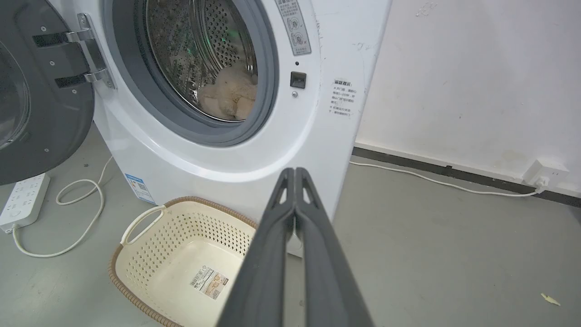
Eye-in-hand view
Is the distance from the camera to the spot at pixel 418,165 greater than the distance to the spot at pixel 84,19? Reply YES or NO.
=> YES
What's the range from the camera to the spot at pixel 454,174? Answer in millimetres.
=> 829 millimeters
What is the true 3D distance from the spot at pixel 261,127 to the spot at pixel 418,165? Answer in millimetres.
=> 711 millimeters
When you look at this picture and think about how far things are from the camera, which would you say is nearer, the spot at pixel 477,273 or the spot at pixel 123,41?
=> the spot at pixel 123,41
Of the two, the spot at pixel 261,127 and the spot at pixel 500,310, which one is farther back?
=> the spot at pixel 500,310
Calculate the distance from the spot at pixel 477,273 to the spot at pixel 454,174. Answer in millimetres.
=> 368 millimeters
